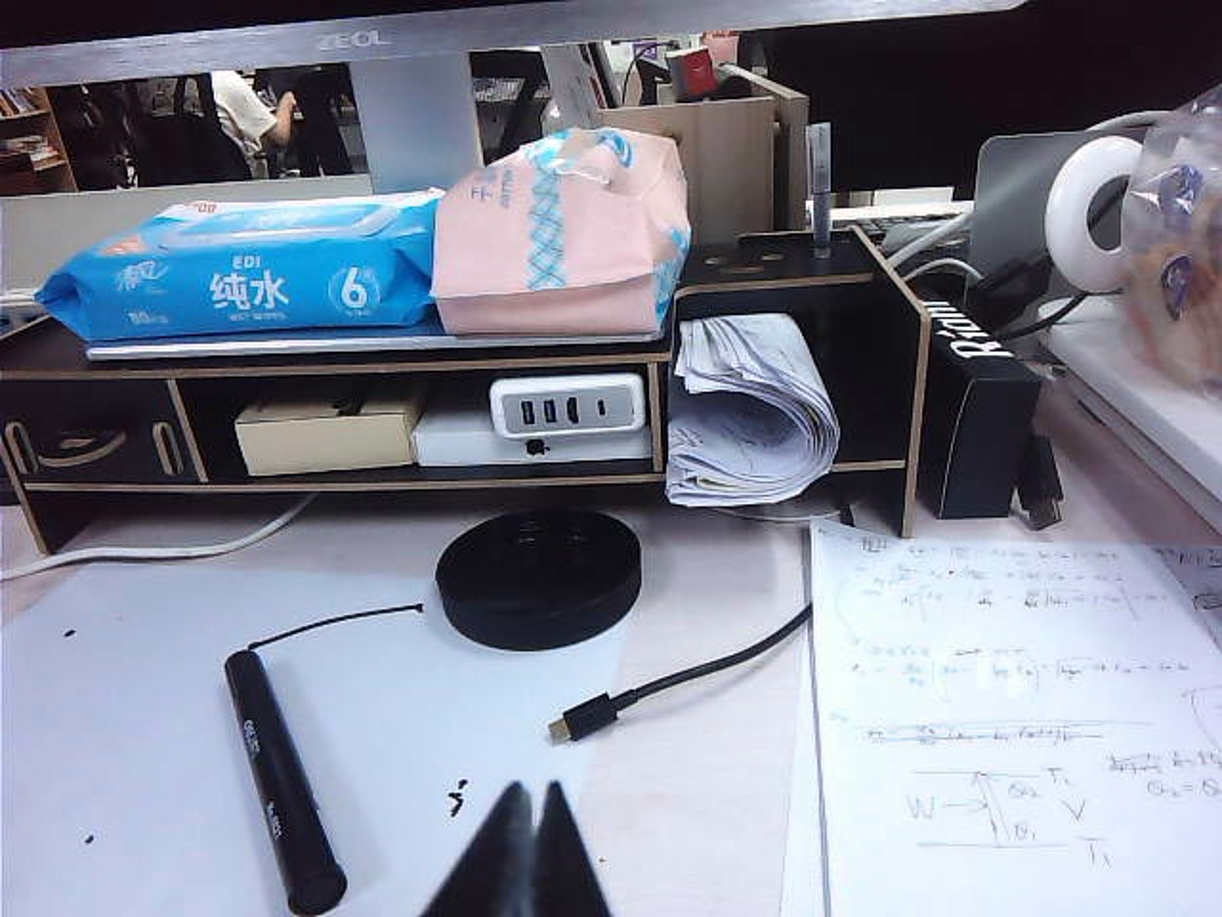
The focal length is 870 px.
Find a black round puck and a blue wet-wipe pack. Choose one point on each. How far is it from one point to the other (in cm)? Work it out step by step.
Black round puck: pixel (535, 575), depth ≈ 42.0 cm
Blue wet-wipe pack: pixel (249, 266), depth ≈ 42.2 cm
Gap across the image ≈ 20.4 cm
Depth gap = 42.2 - 42.0 = 0.2 cm
Distance = sqrt(gap across the image^2 + depth gap^2) = sqrt(20.4^2 + 0.2^2) = 20.4 cm
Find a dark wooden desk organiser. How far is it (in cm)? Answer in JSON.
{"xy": [900, 365], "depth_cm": 44.3}
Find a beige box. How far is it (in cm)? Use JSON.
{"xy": [325, 430], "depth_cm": 45.4}
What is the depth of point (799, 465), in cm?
40.0
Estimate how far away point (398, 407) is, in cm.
45.6
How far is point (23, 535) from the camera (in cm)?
51.2
